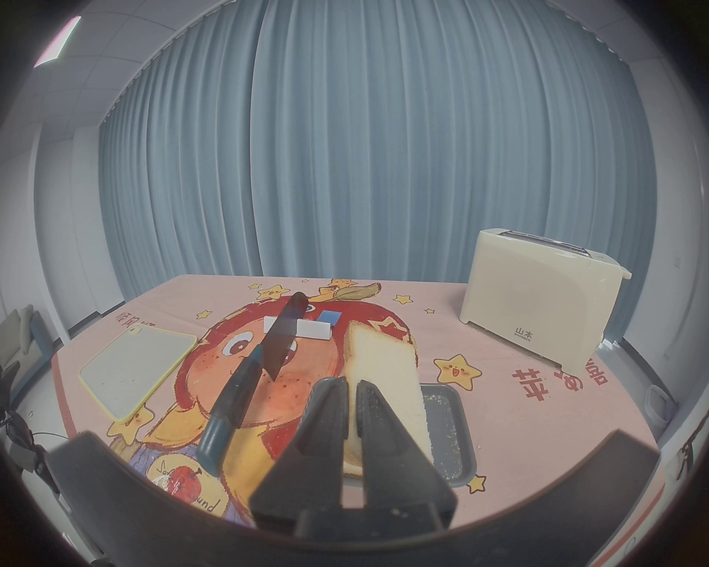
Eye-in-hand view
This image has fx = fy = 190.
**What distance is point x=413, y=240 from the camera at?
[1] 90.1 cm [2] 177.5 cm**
[1]

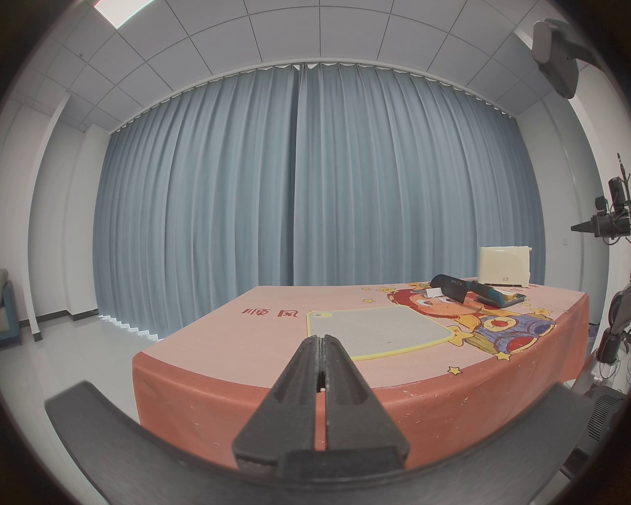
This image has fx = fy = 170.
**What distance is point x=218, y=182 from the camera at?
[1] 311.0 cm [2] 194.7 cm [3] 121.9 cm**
[3]

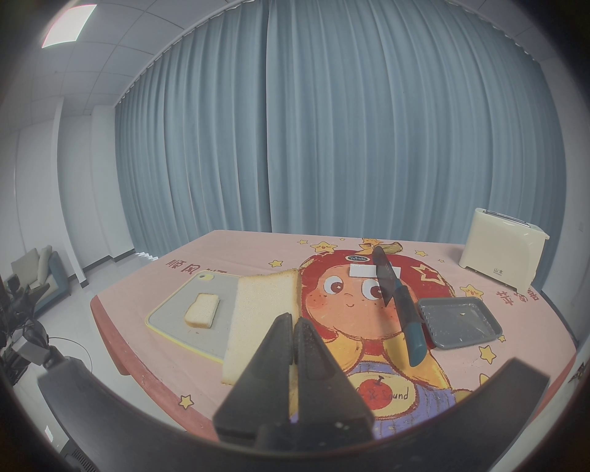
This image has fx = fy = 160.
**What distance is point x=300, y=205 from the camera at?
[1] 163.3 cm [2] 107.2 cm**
[2]

